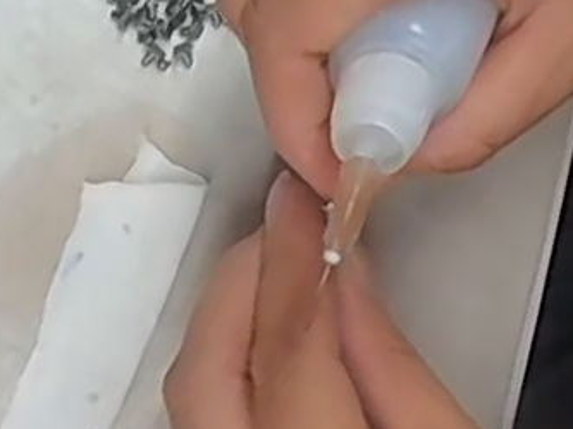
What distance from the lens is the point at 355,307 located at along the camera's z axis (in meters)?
0.201

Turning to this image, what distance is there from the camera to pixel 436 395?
0.660 feet

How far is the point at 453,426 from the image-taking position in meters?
0.199

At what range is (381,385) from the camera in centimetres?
19.7

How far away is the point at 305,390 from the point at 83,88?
0.099m

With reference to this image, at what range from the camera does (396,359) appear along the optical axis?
0.200m

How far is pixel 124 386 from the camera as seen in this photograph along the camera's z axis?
225 mm

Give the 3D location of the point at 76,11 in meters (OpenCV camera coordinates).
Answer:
(-0.052, -0.050, 0.238)

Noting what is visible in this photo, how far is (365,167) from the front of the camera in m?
0.155

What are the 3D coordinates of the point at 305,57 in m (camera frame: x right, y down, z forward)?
(0.003, -0.027, 0.172)

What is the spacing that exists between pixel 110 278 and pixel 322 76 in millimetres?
79

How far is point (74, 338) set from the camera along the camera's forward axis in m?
0.224

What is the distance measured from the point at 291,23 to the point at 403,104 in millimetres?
24

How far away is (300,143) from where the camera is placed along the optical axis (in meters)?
0.185

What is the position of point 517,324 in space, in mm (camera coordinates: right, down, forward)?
(52, 25, 242)
